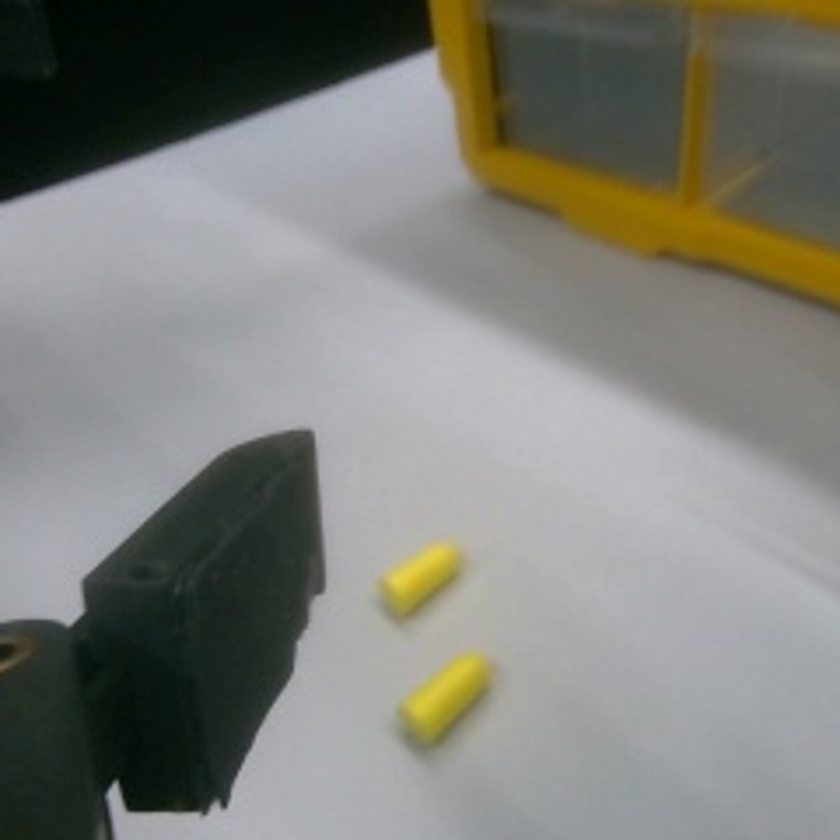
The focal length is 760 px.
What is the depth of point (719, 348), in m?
0.30
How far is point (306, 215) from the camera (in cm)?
41.1
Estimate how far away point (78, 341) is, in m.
0.34
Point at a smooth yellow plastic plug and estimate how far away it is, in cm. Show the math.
Position in the image: (439, 701)
Edges: (410, 732), (484, 658)
Size in the image = √((484 − 410)² + (732 − 658)²) = 105 px
Physical size ≈ 2.5 cm
Depth = focal length × physical size ÷ size in the image = 760 × 2.5 ÷ 105 = 18.1 cm
